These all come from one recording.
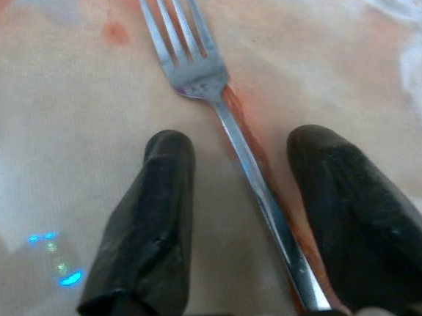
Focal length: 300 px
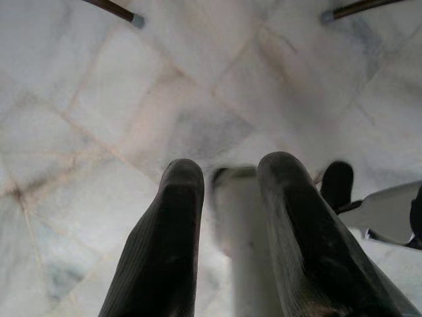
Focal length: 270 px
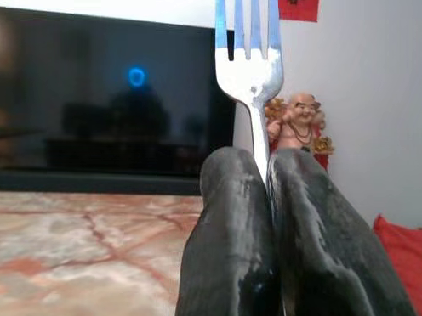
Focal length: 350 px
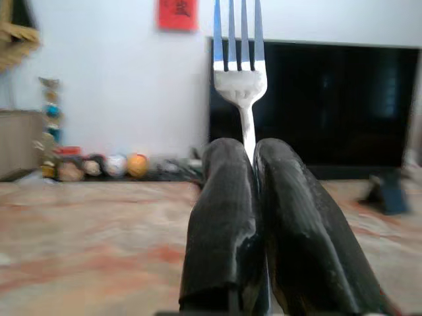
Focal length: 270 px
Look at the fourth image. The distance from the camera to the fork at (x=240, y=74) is 11.9 cm.
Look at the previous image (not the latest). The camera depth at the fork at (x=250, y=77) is 11.9 cm.
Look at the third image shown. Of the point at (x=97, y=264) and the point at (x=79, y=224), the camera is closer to the point at (x=97, y=264).
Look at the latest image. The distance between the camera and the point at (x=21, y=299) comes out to 30.7 cm.
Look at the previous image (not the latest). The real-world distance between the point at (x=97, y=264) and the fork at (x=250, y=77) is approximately 42.0 cm.
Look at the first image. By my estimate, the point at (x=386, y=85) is 12.8 cm from the camera.
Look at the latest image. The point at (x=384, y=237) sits 48.0 cm from the camera.
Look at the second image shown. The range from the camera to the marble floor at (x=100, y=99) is 64.9 cm.
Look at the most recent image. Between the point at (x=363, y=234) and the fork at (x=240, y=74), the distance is 49.2 cm.
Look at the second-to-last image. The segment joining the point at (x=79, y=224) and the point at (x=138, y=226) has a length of 10.7 cm.
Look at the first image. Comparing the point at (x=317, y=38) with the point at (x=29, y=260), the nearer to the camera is the point at (x=29, y=260).
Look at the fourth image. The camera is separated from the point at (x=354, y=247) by 7.6 cm.
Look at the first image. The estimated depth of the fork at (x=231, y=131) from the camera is 11.4 cm.
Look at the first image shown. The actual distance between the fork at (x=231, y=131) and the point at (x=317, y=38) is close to 6.2 cm.
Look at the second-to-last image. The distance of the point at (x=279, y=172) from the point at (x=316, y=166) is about 0.9 cm.
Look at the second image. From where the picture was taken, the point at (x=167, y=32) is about 63.8 cm away.
